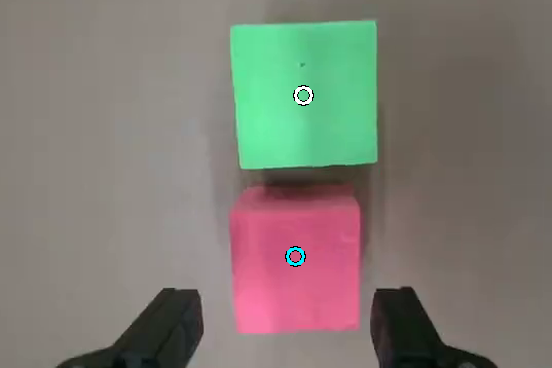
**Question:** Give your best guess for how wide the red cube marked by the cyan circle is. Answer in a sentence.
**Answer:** The real width of the red cube marked by the cyan circle is roughly 5.9cm.

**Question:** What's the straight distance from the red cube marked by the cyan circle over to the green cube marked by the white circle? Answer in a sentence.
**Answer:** The actual distance between the red cube marked by the cyan circle and the green cube marked by the white circle is close to 7.2cm.

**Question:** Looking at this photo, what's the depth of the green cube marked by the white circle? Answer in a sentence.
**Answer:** From the lens, the green cube marked by the white circle is about 16.7cm away.

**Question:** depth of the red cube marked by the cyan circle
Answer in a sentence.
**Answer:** Looking through the camera, the red cube marked by the cyan circle is about 18.1cm away.

